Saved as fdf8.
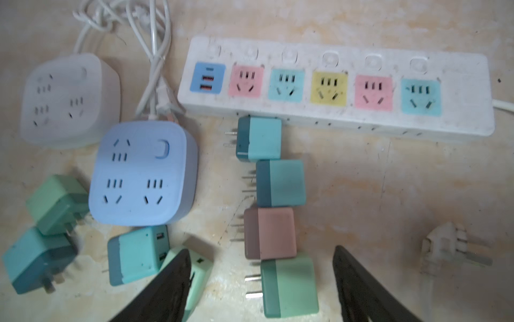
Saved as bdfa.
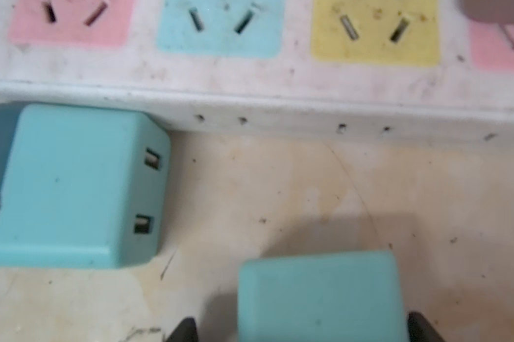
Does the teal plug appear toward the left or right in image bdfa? left
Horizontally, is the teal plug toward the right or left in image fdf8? left
